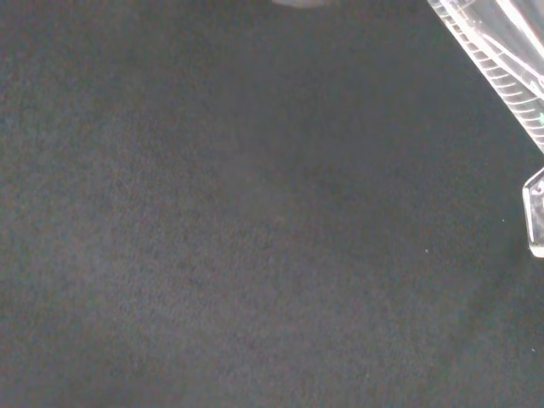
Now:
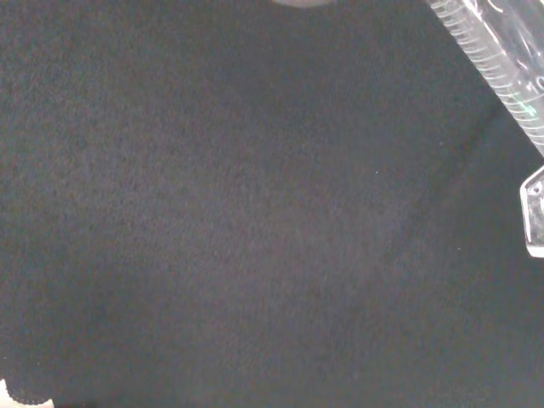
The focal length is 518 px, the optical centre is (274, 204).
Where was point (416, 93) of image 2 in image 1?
[469, 164]
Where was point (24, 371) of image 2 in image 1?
out of view
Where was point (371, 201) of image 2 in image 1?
[422, 285]
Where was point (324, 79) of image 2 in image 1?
[364, 146]
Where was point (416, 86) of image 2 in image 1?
[469, 156]
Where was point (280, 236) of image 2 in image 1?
[315, 319]
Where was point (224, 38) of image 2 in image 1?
[259, 103]
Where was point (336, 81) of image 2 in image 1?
[377, 148]
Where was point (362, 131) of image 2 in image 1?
[408, 203]
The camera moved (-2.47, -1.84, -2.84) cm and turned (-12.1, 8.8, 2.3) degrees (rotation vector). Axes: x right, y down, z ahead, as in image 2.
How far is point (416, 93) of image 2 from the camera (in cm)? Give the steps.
Match in image 1: (469, 164)
Lens distortion: small
Without the rotation = (469, 164) rotated by (12.1, -8.8, -2.3) degrees = (384, 48)
Parallax in y = 48 - 93 = -45 px
Pixels from centre = 48 - 204 = -156 px
Depth = (focal length × move down - pixels from centre × move ahead) / parallax = (518 × (-1.84) - (-156) × (-2.84)) / (-45) = (-953.12 - 443.04) / (-45) = -1396.16 / (-45) = 31.0 cm
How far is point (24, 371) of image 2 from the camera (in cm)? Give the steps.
Match in image 1: out of view, so can't triangulate
Estimated depth ≈ 33.0 cm
